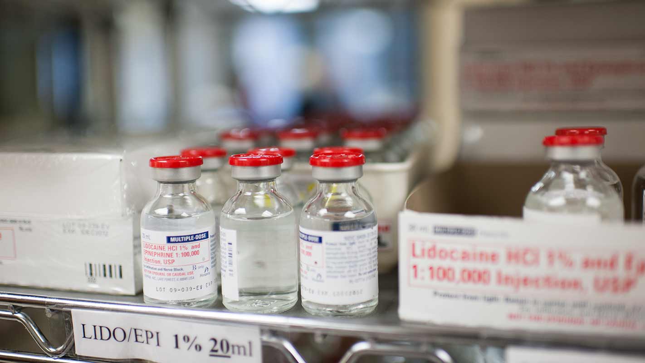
1. If you stretched a string from the red flip-top cap at pixel (573, 140) straight to the large white label with red text at pixel (178, 263), how long would it be in centimetres?
Approximately 15.3 cm
2. The glass vial at pixel (339, 240): how long in centimetres?
Approximately 6.0 cm
3. I'm curious how wide the glass vial at pixel (339, 240) is. I need it in centimetres.
Approximately 2.9 cm
4. How wide must the gripper open to fit around the large white label with red text at pixel (178, 263) in centimetres?
Approximately 2.8 cm
5. How far is the glass vial at pixel (339, 240) from me, looking through this camera in centimetres?
Approximately 28.2 cm
